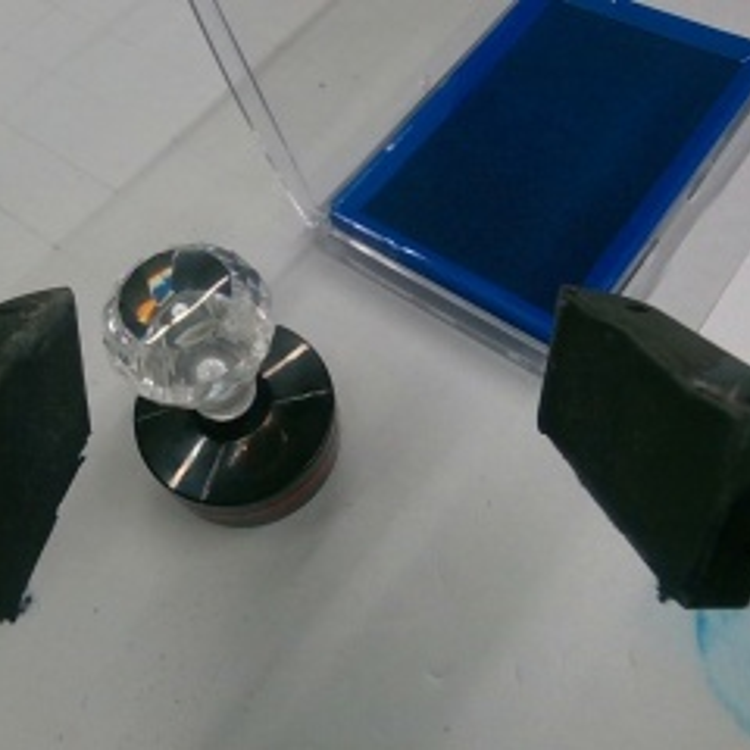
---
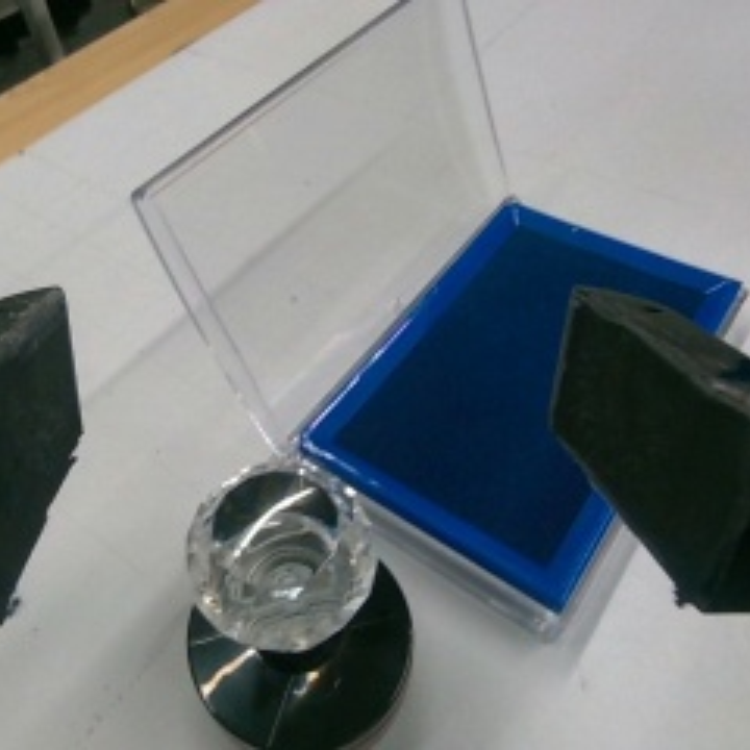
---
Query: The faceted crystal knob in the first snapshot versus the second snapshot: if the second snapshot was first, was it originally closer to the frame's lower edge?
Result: yes
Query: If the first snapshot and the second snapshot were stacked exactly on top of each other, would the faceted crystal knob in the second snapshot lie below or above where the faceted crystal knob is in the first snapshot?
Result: below
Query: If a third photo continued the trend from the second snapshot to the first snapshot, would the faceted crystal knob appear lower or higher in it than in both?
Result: higher
